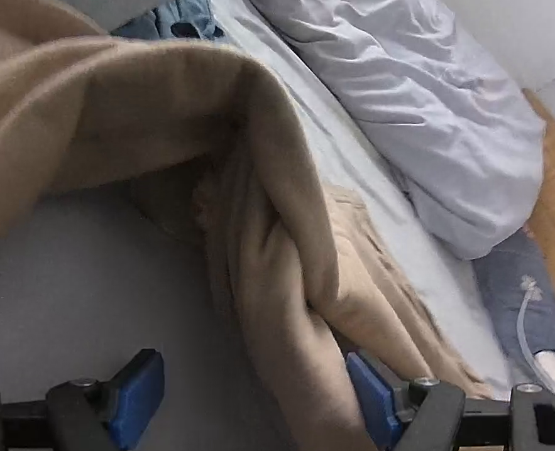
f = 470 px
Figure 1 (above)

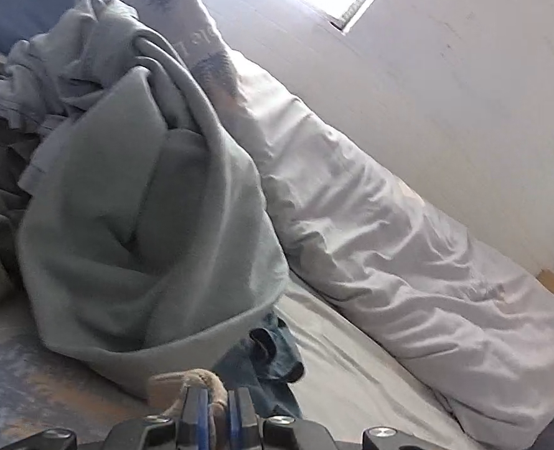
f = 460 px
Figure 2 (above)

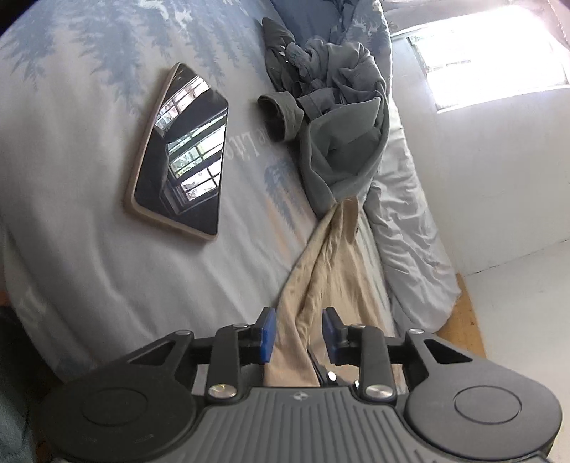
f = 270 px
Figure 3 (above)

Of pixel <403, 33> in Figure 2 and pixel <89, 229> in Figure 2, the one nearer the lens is pixel <89, 229> in Figure 2.
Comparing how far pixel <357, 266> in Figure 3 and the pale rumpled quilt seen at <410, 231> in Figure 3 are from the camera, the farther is the pale rumpled quilt seen at <410, 231> in Figure 3.
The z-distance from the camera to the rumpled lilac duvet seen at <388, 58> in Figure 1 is 69 centimetres.
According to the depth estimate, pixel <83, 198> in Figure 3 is 11 centimetres from the camera.
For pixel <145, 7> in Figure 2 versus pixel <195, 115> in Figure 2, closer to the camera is pixel <195, 115> in Figure 2.
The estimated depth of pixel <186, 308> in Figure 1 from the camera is 21 centimetres.
